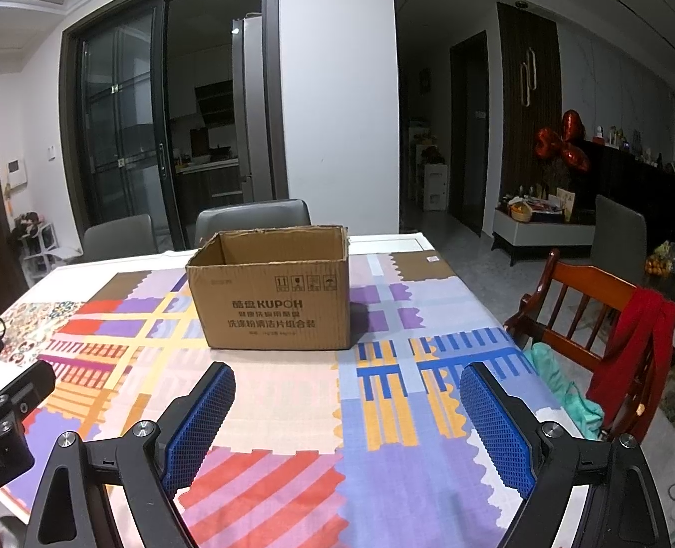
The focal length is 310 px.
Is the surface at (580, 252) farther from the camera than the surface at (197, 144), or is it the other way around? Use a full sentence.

Of the surface at (580, 252) and the surface at (197, 144), the one with the larger depth is the surface at (197, 144).

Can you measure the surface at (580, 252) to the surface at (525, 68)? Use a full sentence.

The real-world distance between the surface at (580, 252) and the surface at (525, 68) is approximately 1.75 m.

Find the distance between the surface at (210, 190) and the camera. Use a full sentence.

The camera is separated from the surface at (210, 190) by 3.45 m.

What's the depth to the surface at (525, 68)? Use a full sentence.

The range from the camera to the surface at (525, 68) is 1.76 m.

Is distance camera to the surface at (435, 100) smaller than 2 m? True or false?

False.

